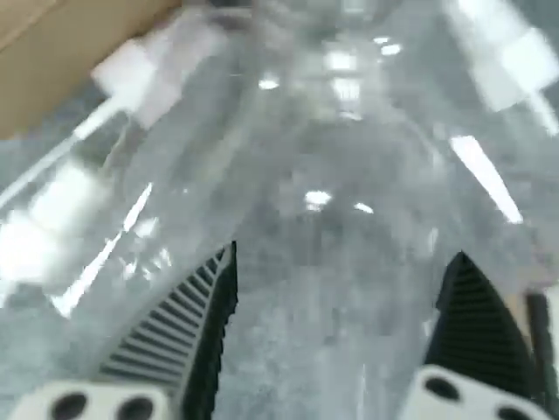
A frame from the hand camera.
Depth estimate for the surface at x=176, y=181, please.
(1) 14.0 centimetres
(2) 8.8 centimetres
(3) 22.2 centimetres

1

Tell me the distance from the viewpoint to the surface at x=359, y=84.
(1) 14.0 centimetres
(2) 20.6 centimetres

1

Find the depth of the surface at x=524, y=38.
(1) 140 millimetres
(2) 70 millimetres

1

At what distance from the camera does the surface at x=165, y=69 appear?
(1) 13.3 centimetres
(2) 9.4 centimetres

1

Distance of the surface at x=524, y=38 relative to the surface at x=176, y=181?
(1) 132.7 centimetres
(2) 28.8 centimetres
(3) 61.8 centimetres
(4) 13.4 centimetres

4

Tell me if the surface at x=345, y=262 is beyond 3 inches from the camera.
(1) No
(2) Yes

2

